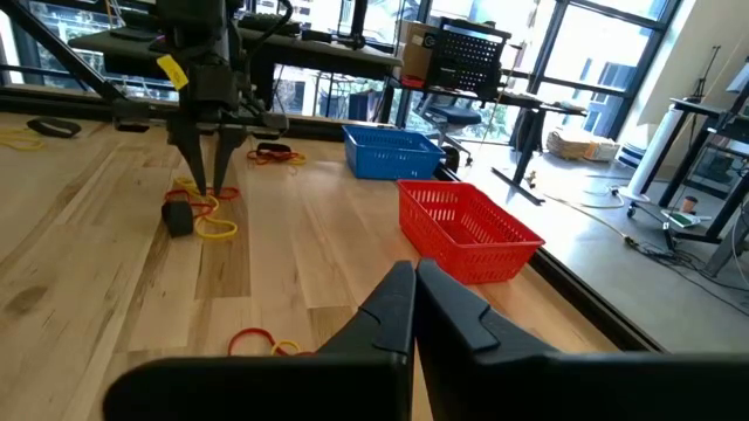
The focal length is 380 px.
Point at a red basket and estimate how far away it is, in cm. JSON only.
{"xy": [461, 229], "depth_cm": 50.1}
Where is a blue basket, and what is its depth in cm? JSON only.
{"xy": [389, 153], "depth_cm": 58.7}
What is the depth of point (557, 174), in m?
3.969
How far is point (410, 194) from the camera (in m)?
0.434
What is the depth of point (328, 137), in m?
0.755
